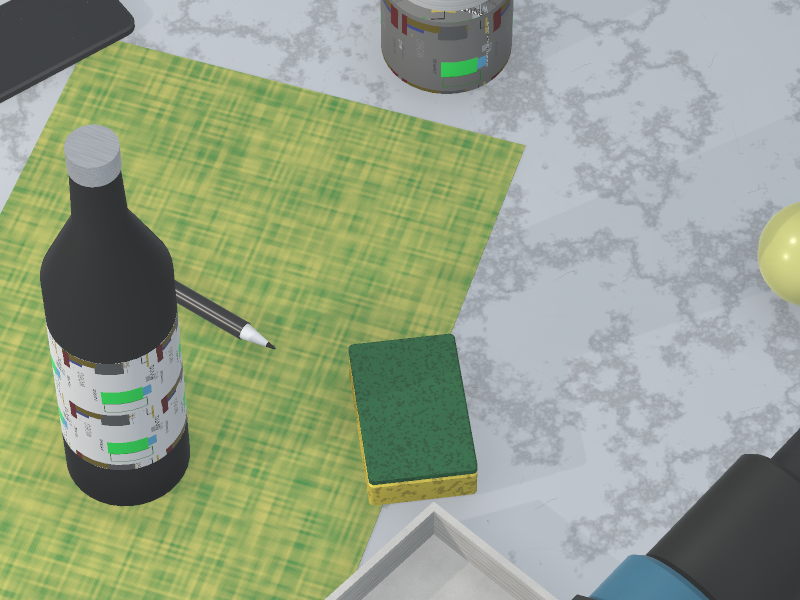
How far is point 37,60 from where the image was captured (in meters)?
2.263

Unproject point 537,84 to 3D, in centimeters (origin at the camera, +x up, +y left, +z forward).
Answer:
(14.3, -9.1, 226.1)

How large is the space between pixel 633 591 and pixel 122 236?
1.458 ft

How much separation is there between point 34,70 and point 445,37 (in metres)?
0.277

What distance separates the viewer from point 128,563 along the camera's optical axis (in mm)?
2041

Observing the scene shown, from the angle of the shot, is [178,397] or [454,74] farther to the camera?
[454,74]

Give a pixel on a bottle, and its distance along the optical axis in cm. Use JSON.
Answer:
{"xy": [114, 336], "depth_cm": 192.3}

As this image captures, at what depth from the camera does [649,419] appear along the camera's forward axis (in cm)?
210.3

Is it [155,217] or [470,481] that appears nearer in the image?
[470,481]

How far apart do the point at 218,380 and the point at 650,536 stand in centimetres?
28.7

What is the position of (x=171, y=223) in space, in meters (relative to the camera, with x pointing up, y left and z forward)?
(0.049, 0.147, 2.192)

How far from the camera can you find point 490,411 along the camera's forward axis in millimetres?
2107

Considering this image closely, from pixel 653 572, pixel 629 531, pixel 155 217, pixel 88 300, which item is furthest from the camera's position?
pixel 155 217

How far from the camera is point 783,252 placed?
2110 millimetres

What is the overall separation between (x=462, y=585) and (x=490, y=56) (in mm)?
389

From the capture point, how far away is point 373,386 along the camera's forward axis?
6.827ft

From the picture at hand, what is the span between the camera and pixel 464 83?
7.357 ft

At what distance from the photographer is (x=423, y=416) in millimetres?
2068
